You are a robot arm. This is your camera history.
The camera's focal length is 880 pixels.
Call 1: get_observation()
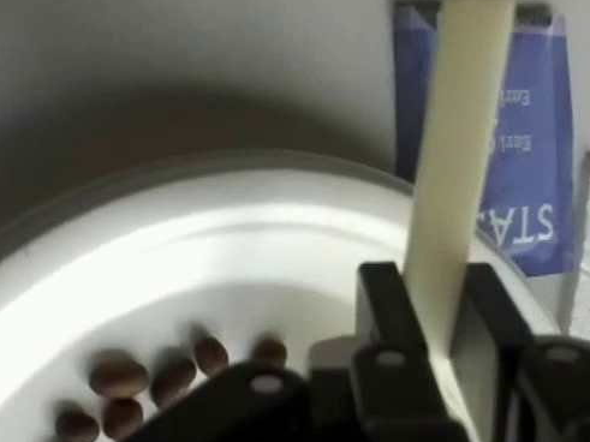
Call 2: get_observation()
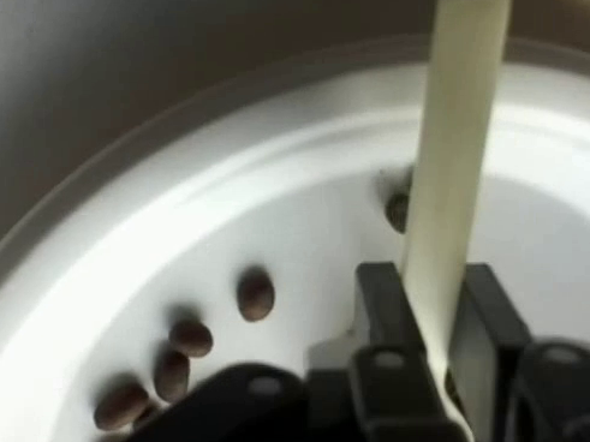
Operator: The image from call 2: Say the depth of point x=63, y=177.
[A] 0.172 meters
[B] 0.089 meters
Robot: A
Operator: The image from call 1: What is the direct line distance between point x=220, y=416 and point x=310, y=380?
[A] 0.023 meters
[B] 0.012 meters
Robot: A
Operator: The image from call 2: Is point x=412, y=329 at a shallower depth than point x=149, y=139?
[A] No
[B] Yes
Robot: B
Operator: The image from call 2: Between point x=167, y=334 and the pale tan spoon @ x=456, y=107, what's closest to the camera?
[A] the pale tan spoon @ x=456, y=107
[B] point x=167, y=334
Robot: A
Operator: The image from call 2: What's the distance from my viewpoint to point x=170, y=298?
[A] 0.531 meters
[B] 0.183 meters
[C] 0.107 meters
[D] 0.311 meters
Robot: B
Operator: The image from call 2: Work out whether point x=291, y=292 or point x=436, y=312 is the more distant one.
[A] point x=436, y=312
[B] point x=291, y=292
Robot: B
